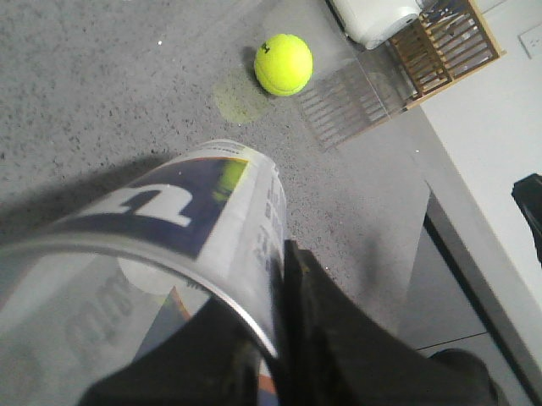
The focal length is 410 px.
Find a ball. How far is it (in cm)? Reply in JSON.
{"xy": [283, 63], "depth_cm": 44.4}
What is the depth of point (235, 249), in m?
0.10
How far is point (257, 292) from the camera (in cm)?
9.4
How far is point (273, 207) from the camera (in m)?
0.16
